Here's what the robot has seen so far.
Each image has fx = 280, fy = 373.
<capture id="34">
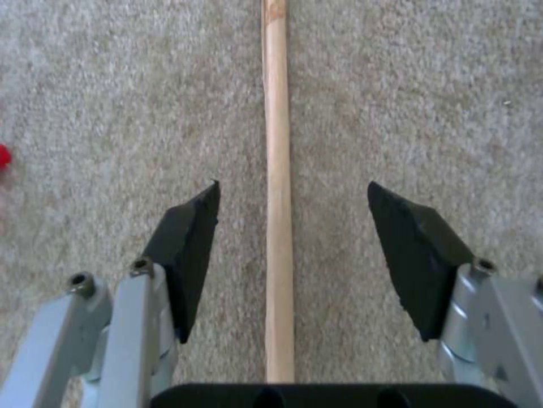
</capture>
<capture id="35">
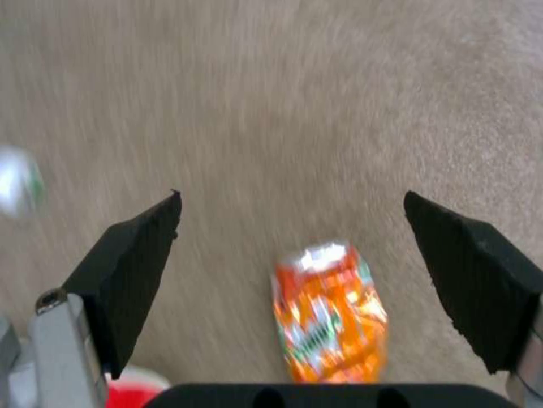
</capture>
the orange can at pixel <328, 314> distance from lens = 8.8 inches
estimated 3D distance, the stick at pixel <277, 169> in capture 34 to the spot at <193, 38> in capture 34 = 3.5 inches
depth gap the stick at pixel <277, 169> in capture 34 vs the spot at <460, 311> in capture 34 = 2.8 inches
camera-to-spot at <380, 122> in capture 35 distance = 11.2 inches
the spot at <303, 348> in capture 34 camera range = 5.3 inches
